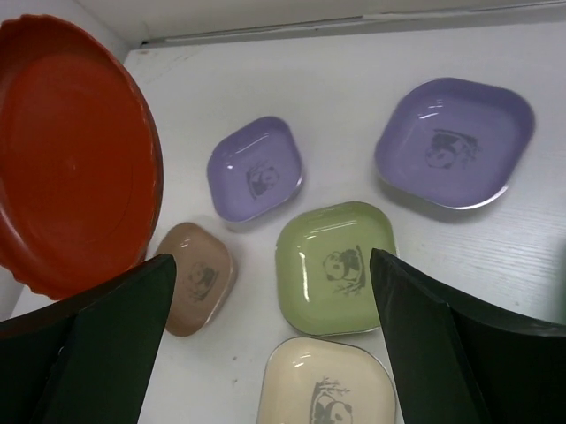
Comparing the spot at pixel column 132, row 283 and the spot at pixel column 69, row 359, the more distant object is the spot at pixel column 132, row 283.
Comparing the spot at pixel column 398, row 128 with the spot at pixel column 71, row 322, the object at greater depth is the spot at pixel column 398, row 128.
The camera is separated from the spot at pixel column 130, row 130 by 202mm.
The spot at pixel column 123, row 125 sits 204mm from the camera.
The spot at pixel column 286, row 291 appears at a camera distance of 417mm.
